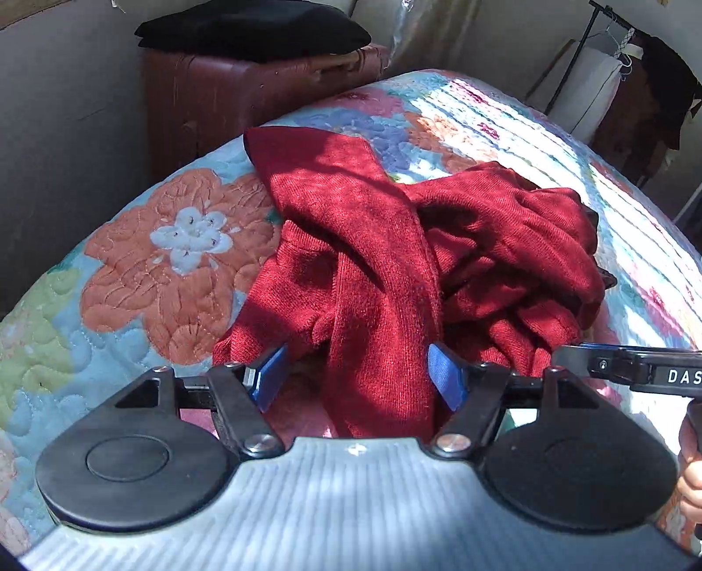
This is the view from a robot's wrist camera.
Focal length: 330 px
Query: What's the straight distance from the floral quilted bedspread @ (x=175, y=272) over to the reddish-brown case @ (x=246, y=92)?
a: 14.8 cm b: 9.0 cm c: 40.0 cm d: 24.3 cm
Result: d
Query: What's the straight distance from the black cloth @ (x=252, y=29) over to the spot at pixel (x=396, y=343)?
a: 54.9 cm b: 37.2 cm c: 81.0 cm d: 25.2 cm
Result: b
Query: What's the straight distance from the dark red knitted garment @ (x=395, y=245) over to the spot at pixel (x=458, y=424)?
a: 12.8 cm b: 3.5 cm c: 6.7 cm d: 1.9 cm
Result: a
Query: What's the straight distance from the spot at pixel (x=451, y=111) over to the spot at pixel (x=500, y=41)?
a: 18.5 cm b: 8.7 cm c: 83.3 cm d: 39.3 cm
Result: c
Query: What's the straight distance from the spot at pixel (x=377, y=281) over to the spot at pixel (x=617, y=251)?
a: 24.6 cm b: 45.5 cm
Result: b
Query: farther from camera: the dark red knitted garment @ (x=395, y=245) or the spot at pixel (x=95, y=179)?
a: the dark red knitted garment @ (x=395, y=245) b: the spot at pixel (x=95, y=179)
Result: b
